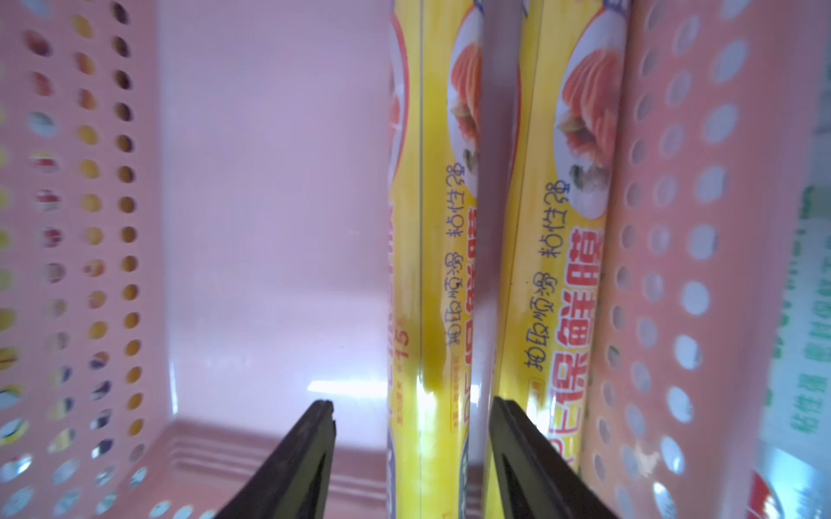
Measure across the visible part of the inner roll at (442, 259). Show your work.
Real span ≈ 3.5 cm
Endpoints: (389, 258), (475, 260)
Span in pixels = √((475 - 389)² + (260 - 258)²) = 86 px
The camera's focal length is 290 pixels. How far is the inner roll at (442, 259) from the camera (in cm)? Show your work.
Distance = focal length · real span / span in pixels = 290 · 3.5 / 86 = 11.8 cm
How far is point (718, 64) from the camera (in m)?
0.078
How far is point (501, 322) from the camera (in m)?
0.128
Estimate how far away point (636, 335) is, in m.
0.103
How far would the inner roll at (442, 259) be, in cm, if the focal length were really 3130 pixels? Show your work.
Distance = focal length · real span / span in pixels = 3130 · 3.5 / 86 = 127.4 cm
